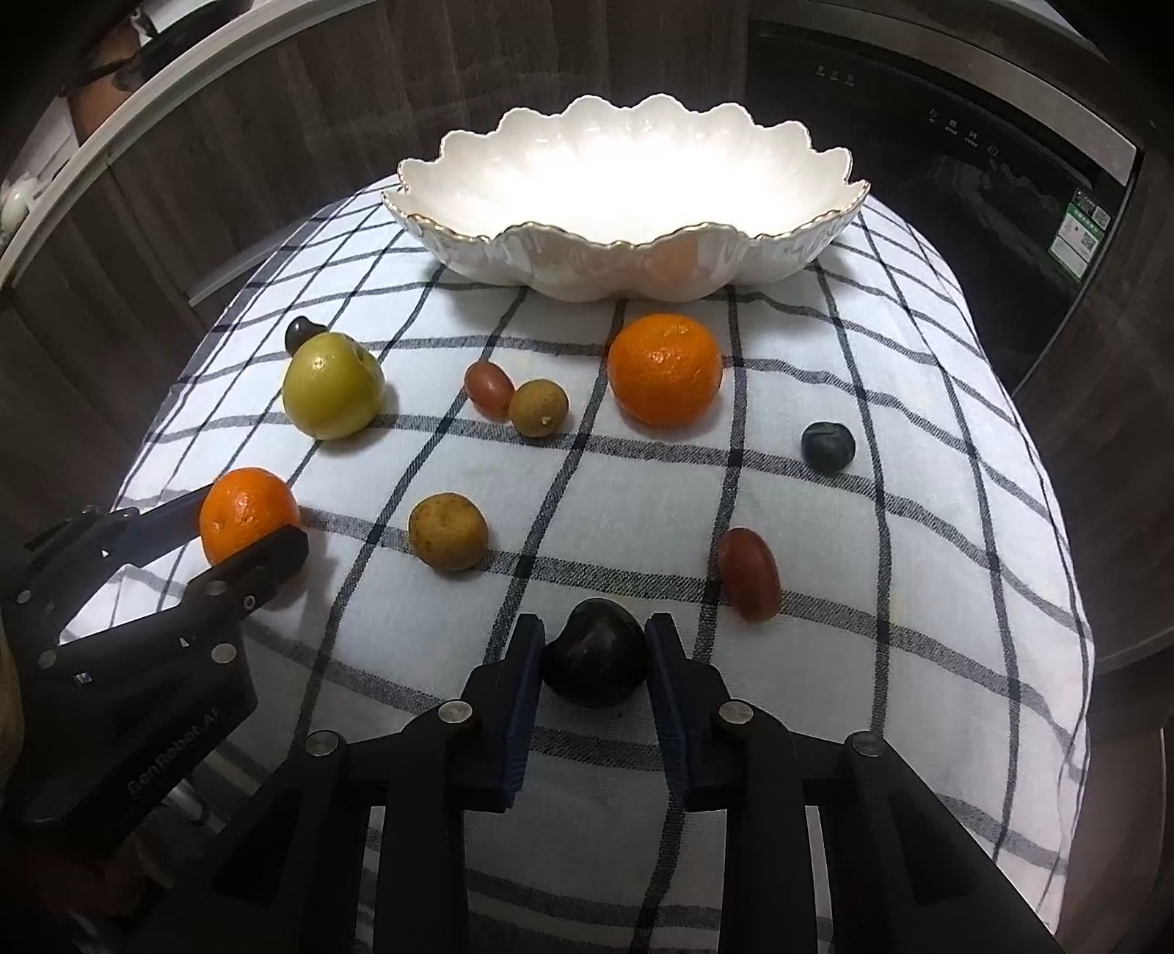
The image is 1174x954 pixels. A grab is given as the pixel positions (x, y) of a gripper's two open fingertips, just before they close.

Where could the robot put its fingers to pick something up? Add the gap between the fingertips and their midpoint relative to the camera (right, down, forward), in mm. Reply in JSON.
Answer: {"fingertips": [[500, 484], [576, 365]], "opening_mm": 66, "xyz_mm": [-20, -35, 176]}

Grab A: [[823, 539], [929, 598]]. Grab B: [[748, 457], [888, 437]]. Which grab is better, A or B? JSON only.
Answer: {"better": "B", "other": "misses"}

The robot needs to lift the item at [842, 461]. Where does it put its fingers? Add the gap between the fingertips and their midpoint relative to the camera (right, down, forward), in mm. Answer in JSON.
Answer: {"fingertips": [[797, 408], [857, 498]], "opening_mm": 47, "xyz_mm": [92, -22, 160]}

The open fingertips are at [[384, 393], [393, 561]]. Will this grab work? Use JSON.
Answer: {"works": false, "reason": "finger_hits_object"}

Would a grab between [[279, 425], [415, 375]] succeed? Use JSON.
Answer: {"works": true}

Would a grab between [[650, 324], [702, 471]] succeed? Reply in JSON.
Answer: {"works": true}

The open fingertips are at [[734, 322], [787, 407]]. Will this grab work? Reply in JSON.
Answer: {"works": false, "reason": "misses"}

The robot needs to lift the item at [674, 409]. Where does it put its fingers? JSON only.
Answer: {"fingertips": [[583, 383], [743, 394]]}

